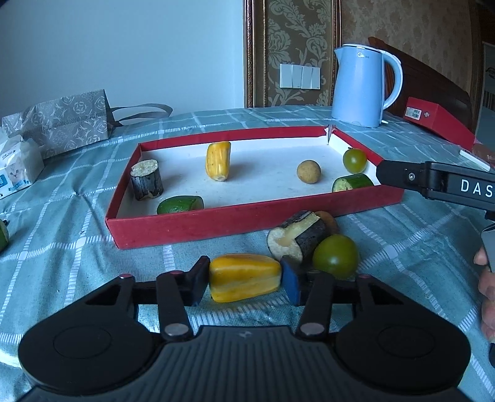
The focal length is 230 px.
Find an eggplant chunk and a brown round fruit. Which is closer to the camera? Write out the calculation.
Eggplant chunk: at (297, 238), depth ≈ 15.5 cm
Brown round fruit: at (308, 171), depth ≈ 26.0 cm
Compare the depths: 15.5 < 26.0
Closer: eggplant chunk
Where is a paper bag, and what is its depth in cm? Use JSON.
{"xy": [68, 120], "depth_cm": 37.3}
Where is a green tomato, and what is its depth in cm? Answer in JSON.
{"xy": [336, 255], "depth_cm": 14.3}
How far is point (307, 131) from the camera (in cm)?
36.4
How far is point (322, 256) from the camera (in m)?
0.148
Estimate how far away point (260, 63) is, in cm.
65.4
